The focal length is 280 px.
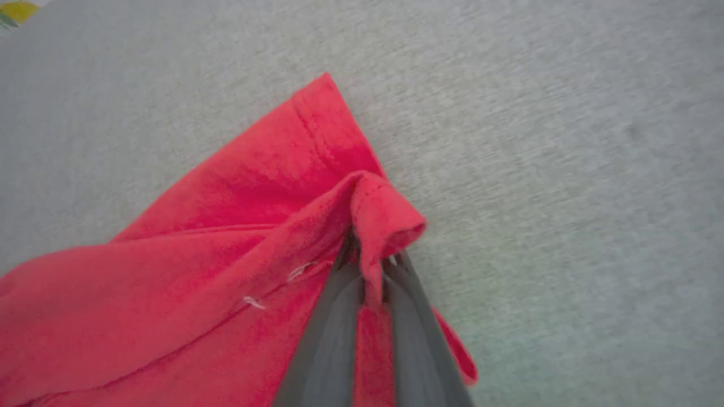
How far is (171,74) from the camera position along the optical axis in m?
0.148

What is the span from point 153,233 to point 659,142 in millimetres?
203

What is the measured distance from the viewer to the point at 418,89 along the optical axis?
0.113 meters

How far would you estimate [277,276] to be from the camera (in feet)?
0.354

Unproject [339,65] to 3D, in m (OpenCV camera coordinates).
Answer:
(-0.010, -0.061, 0.123)

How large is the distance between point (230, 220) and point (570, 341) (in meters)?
0.134

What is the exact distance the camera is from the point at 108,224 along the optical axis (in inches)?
5.49

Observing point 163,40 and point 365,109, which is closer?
point 365,109

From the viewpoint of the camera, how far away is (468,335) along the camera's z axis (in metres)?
0.098

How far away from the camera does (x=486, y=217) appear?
0.101 meters

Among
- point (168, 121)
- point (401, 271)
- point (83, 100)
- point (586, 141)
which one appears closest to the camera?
point (401, 271)

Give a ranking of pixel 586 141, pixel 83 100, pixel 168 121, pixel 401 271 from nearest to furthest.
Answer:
pixel 401 271
pixel 586 141
pixel 168 121
pixel 83 100

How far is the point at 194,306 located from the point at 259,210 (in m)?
0.047

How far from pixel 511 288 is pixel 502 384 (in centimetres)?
3.3

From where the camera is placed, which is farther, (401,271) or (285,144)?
(285,144)

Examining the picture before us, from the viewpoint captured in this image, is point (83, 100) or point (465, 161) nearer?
point (465, 161)

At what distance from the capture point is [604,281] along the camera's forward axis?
9.2 cm

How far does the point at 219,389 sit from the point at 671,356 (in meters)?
0.160

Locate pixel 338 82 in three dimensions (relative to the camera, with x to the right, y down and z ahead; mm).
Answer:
(-10, -52, 121)

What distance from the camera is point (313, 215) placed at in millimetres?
99

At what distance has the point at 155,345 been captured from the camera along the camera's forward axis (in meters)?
0.114

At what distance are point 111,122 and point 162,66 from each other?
0.044 meters

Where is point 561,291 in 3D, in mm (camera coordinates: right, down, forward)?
(68, 31, 94)
